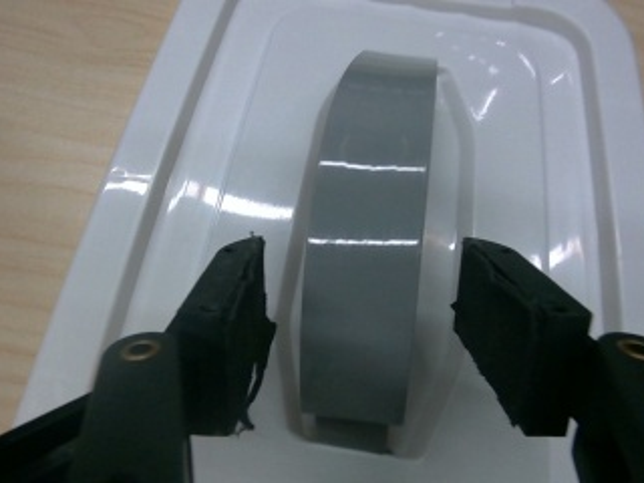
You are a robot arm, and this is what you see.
Question: Check: the white plastic lid at (202, 151) nearer than 10 inches to camera?
[a] Yes [b] No
Answer: a

Question: From the camera, how far is the point at (153, 290)?
[a] 5 inches [b] 8 inches
Answer: a

Question: Not the pixel distance, the real one: how far is the white plastic lid at (202, 151) from the point at (423, 258) in inches? No need to be exact.
Answer: 3 inches.

Question: What's the camera depth reading for the point at (357, 109)?
[a] 4 inches [b] 8 inches
Answer: a

Question: If I drew a straight line from the point at (401, 49) to the point at (242, 119), how long would it be?
[a] 3 inches [b] 14 inches [c] 5 inches [d] 8 inches
Answer: a

Question: Verify: the point at (397, 81) has smaller depth from the camera than the point at (423, 258).
[a] No [b] Yes
Answer: b

